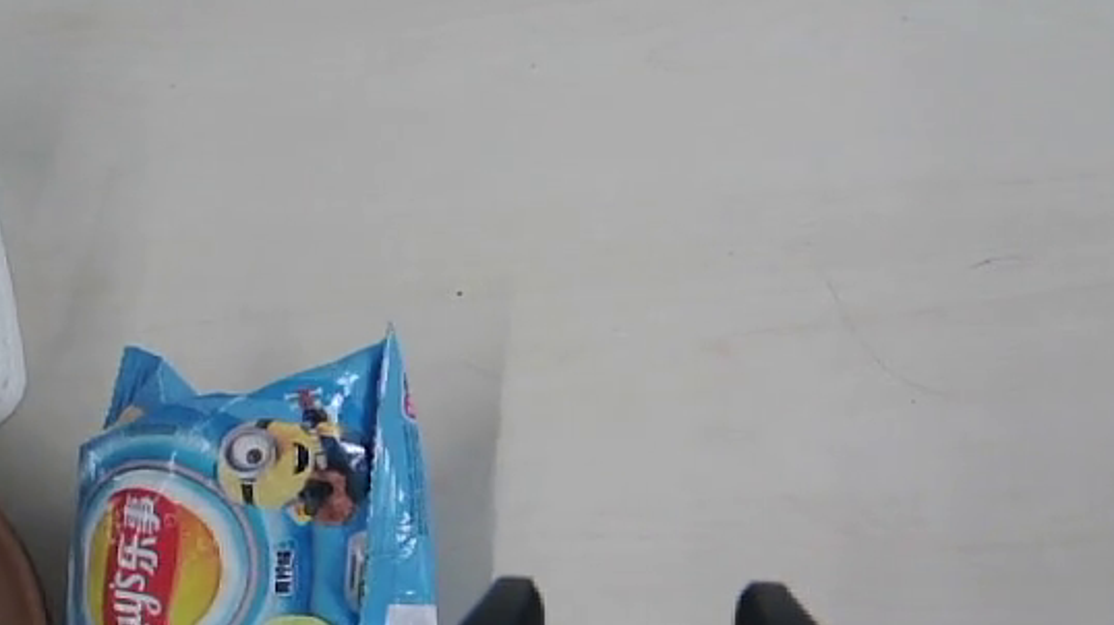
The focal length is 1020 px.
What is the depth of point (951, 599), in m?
0.297
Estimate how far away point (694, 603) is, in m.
0.304
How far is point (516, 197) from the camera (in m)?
0.371
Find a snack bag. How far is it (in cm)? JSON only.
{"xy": [251, 603], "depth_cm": 24.8}
